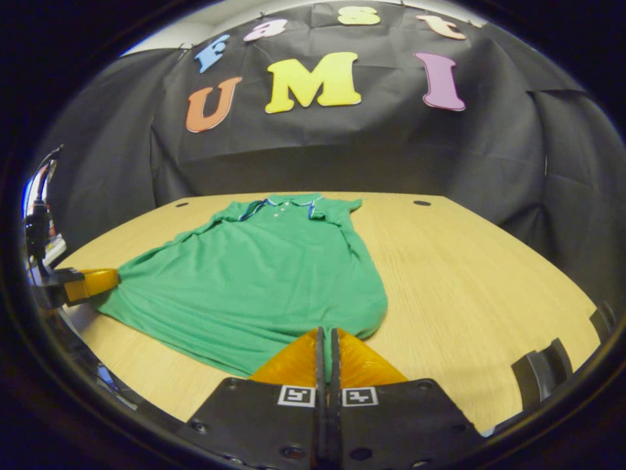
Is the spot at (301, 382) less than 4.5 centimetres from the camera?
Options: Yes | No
No

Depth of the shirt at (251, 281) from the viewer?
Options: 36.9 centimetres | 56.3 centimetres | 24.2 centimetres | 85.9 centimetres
24.2 centimetres

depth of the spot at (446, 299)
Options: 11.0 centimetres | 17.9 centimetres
17.9 centimetres

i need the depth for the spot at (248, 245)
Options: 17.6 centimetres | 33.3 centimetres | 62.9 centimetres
33.3 centimetres

